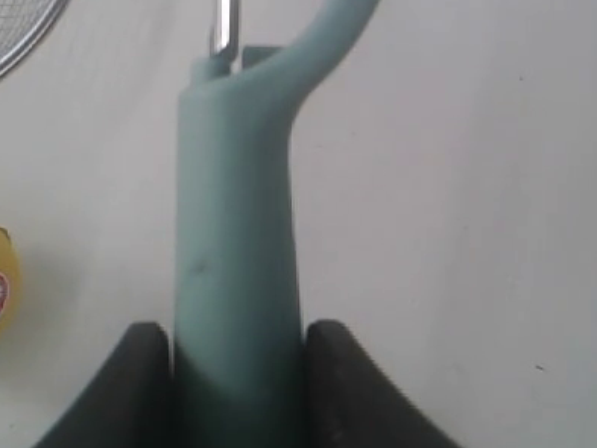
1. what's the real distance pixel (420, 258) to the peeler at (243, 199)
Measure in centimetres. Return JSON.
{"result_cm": 27.3}
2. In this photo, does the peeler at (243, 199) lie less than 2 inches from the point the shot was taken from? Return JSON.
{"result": false}
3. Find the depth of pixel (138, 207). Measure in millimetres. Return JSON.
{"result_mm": 338}
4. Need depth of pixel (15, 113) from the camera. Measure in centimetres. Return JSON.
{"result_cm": 32.6}
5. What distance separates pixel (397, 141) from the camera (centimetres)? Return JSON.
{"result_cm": 38.5}
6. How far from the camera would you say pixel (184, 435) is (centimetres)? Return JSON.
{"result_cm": 11.3}
